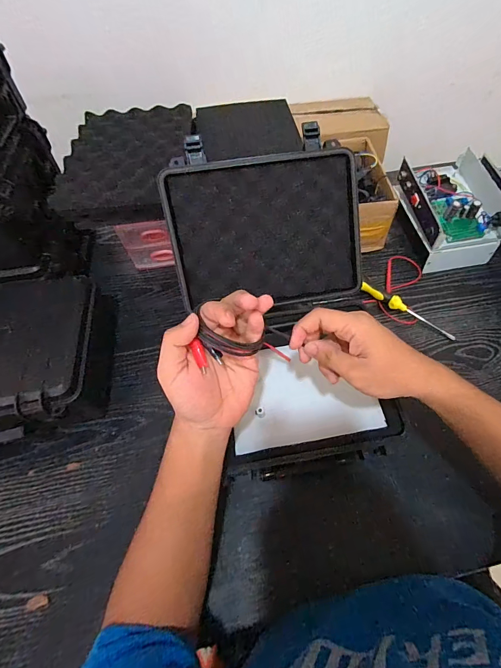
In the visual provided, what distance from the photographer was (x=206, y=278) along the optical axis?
0.53 metres

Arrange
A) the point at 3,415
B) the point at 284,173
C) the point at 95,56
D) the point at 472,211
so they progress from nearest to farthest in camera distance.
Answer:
the point at 284,173, the point at 3,415, the point at 472,211, the point at 95,56

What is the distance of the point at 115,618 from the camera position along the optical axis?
1.238 feet

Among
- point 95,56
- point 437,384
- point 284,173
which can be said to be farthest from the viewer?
point 95,56

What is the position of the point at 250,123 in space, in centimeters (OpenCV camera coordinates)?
(0.2, -40.4, 62.1)

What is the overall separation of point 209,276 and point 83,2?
81.2 centimetres

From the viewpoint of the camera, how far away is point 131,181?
1.800ft

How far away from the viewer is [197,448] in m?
0.35

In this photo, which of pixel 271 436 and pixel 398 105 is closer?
pixel 271 436

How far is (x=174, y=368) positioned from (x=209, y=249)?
25.7cm

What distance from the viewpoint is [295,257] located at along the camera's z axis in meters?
0.52

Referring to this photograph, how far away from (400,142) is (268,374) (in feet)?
4.01

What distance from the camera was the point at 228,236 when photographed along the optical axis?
0.51 meters

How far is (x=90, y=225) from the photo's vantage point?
1.900 ft

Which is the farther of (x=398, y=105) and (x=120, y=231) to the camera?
(x=398, y=105)

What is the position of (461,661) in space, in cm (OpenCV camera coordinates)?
(15.9, 24.1, 26.4)

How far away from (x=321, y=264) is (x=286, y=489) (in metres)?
0.34

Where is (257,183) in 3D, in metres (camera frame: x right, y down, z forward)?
(0.012, -0.219, 0.478)

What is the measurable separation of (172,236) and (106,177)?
0.494 feet

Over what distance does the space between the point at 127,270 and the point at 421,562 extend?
2.324 feet

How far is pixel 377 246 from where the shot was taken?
679mm

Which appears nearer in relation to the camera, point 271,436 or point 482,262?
point 271,436

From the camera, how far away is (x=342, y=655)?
312 mm
